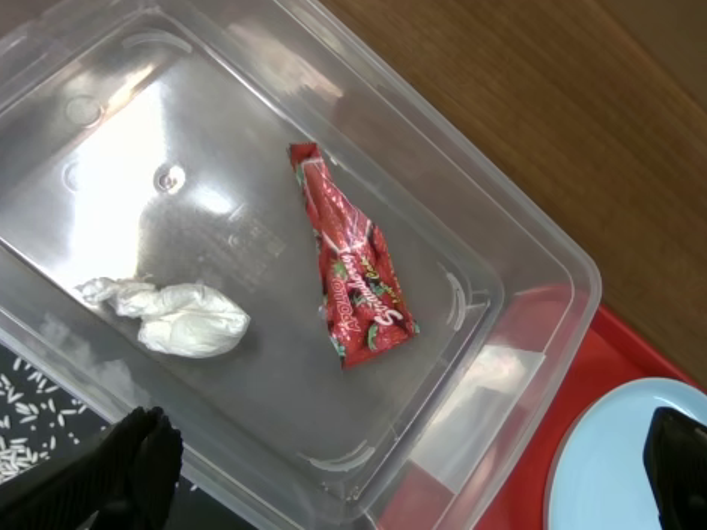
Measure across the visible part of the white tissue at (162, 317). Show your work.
True size: about 3.2 cm
Edges: (160, 350), (164, 287)
Size in pixels = sqrt((164 - 160)^2 + (350 - 287)^2) = 63 px
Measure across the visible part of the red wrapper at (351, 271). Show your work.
True size: about 13.6 cm
Edges: (302, 143), (382, 352)
Size in pixels = sqrt((382 - 302)^2 + (352 - 143)^2) = 224 px
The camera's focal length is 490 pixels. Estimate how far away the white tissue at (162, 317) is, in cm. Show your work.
Distance from the camera = focal length * true size / size in pixels = 490 * 3.2 / 63 = 24.9 cm
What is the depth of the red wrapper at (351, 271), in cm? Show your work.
Distance from the camera = focal length * true size / size in pixels = 490 * 13.6 / 224 = 29.8 cm
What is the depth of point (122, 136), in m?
0.281
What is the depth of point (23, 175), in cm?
26.2
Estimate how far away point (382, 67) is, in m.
0.232
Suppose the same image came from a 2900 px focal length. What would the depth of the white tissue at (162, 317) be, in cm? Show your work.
Distance from the camera = focal length * true size / size in pixels = 2900 * 3.2 / 63 = 147.3 cm
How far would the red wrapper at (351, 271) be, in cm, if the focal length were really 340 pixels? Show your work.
Distance from the camera = focal length * true size / size in pixels = 340 * 13.6 / 224 = 20.6 cm
